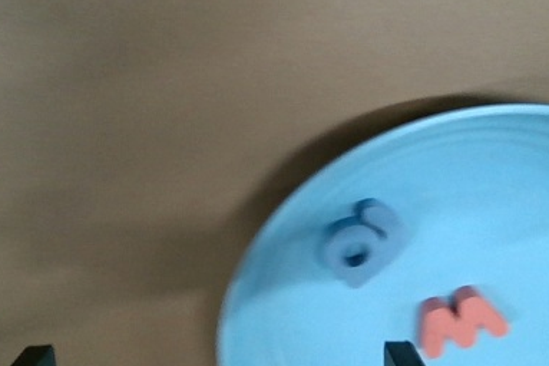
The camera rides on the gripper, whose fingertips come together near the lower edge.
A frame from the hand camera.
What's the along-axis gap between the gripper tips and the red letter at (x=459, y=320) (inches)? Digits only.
2.1
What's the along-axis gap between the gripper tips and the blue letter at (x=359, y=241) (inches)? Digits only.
1.9
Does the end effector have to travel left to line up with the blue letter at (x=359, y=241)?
no
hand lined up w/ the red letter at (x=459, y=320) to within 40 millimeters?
no
